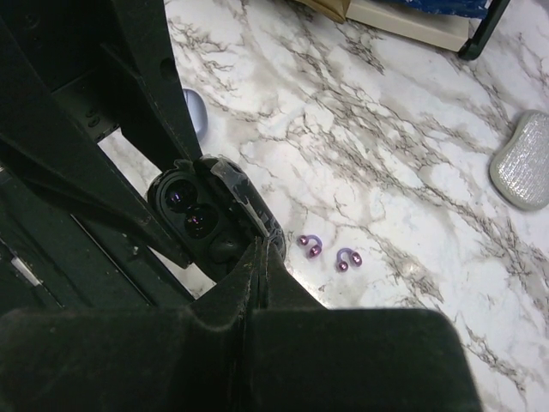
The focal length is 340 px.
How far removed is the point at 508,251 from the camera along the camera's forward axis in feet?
1.430

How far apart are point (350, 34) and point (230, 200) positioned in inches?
16.43

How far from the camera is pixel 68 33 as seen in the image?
0.373 ft

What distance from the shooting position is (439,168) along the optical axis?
443mm

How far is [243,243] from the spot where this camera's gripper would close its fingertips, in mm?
13

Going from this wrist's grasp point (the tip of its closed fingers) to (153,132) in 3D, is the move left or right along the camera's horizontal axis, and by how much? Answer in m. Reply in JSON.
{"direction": "left", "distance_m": 0.048}

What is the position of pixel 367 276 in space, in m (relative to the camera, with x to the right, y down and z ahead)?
(0.106, 0.081, 0.394)

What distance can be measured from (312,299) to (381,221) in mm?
346

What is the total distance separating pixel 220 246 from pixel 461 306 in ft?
1.220

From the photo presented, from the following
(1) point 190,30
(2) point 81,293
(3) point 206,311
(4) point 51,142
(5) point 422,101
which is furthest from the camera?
(5) point 422,101

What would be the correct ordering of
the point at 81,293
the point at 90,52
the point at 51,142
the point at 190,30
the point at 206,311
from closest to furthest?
1. the point at 206,311
2. the point at 51,142
3. the point at 90,52
4. the point at 81,293
5. the point at 190,30

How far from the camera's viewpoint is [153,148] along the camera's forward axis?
0.161 meters

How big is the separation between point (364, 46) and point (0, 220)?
1.578ft

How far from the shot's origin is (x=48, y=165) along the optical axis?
109 millimetres

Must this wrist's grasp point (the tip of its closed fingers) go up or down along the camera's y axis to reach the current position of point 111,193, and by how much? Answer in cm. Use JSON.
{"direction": "up", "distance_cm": 2.5}

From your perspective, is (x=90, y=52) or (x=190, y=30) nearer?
(x=90, y=52)

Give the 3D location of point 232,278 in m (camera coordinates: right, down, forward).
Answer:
(-0.014, 0.022, 0.104)

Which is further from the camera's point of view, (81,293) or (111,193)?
(81,293)

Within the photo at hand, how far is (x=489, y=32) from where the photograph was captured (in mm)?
458

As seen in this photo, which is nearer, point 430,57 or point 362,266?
point 362,266

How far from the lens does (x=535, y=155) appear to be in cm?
45.4

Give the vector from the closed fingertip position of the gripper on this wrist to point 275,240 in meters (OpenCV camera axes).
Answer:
(0.006, -0.005, 0.003)

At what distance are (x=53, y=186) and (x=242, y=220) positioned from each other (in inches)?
3.09

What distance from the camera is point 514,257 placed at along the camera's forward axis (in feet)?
1.430

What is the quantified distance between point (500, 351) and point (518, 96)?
1.190ft

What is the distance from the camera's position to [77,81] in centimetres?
13.2

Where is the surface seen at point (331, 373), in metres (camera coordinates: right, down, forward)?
(0.005, 0.015, 0.030)
